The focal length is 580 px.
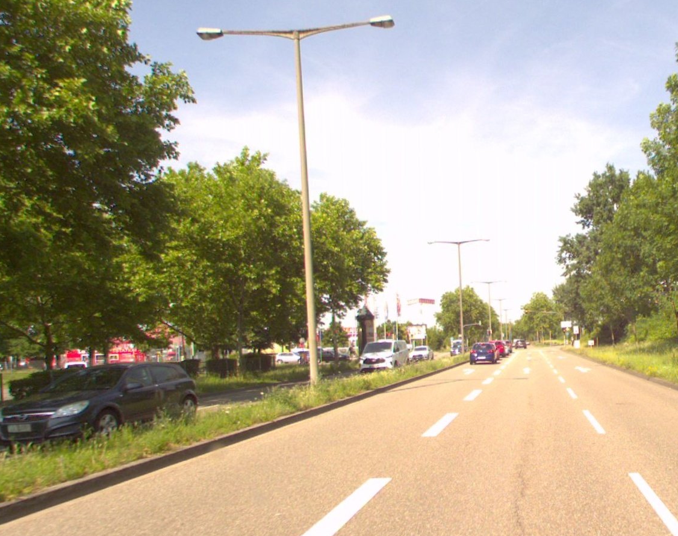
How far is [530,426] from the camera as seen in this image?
9848 millimetres

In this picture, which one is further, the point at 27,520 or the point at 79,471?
the point at 79,471

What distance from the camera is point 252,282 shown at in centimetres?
2926

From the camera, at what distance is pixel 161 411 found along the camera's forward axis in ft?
37.3

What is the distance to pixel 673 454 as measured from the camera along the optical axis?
6514 mm

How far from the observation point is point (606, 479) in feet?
18.2

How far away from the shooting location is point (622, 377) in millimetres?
20679

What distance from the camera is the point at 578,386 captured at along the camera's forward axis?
57.4ft

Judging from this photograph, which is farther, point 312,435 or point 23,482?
point 312,435

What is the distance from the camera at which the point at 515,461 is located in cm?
696

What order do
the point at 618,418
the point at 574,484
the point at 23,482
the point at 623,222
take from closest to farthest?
the point at 574,484 < the point at 23,482 < the point at 618,418 < the point at 623,222

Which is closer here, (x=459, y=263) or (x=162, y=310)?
(x=162, y=310)

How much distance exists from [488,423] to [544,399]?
4.41 meters

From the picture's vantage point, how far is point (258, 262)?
99.3ft

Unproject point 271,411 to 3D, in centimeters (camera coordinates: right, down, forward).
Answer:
(-122, 281, 1233)

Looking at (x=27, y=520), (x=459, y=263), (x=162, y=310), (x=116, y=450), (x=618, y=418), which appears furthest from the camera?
(x=459, y=263)

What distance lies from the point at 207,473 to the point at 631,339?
51591 millimetres

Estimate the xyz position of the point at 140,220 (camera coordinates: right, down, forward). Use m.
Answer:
(-5.44, -1.26, 20.41)

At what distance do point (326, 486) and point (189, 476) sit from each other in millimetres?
2008

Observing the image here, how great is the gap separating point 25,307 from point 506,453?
30.8m

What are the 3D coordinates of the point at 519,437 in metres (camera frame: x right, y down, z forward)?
(2.83, 2.64, 8.79)

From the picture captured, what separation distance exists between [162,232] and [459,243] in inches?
1277

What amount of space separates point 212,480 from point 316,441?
2.60 metres
